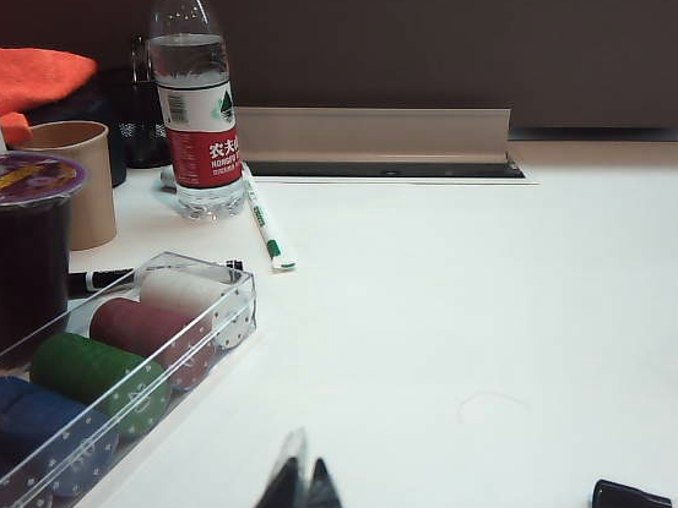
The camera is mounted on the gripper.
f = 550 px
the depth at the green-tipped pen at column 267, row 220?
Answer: It's about 516 millimeters away.
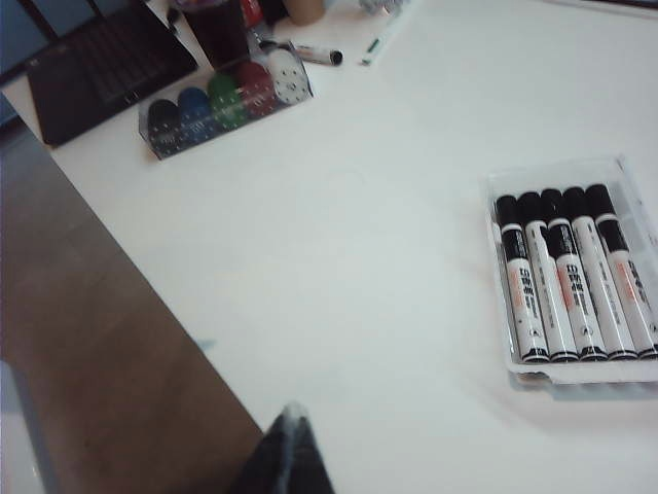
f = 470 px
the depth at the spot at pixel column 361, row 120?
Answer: It's about 507 millimeters away.
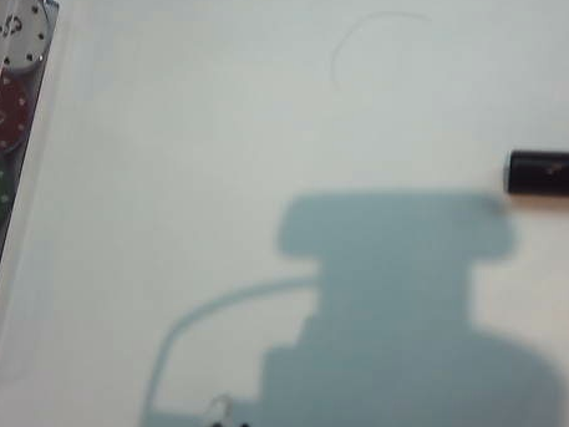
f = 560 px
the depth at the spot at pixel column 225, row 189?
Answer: It's about 238 millimeters away.
